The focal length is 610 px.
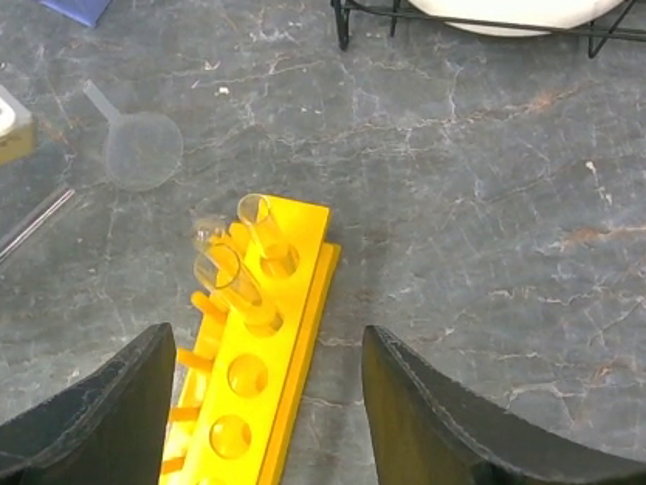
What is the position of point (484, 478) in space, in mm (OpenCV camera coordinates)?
(17, 25, 66)

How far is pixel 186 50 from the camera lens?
0.471m

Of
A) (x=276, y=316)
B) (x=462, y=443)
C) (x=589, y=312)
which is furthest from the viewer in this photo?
(x=589, y=312)

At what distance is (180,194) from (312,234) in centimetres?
15.0

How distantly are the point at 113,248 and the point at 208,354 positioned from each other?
4.33 inches

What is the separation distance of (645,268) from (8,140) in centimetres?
39.5

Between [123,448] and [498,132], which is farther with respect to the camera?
[498,132]

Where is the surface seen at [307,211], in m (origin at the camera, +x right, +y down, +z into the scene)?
(-0.009, -0.017, 0.333)

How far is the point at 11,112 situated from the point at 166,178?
0.140m

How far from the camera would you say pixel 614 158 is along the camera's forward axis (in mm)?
427

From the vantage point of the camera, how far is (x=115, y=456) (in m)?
0.091

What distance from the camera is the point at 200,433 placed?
0.304 m

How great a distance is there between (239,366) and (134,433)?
213 millimetres

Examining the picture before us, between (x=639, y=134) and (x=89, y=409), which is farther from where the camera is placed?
(x=639, y=134)

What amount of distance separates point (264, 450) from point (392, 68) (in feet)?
0.953

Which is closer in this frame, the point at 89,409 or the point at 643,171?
the point at 89,409

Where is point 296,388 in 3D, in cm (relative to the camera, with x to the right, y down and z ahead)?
(-1.6, 8.6, 35.6)

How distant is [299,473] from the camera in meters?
0.381

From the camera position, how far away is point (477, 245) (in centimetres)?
41.6

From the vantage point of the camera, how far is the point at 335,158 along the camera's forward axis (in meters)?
0.439

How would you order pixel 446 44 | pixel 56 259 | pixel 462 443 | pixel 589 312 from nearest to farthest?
1. pixel 462 443
2. pixel 589 312
3. pixel 56 259
4. pixel 446 44

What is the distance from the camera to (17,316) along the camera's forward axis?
420mm

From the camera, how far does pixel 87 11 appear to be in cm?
46.6
